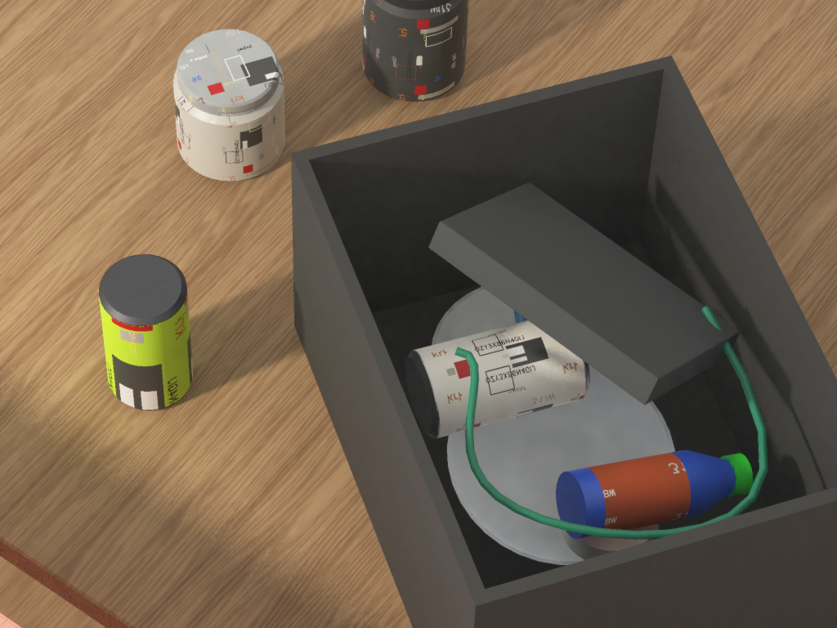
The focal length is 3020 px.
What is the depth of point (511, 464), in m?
2.25
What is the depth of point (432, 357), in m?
2.17
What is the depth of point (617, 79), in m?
2.25
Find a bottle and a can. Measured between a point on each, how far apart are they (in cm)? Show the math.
Bottle: at (650, 490), depth ≈ 213.2 cm
Can: at (146, 331), depth ≈ 224.5 cm
Offset across the image ≈ 38.2 cm
Depth offset = 224.5 - 213.2 = 11.3 cm
Distance = sqrt(offset across the image^2 + depth offset^2) = sqrt(38.2^2 + 11.3^2) = 39.8 cm
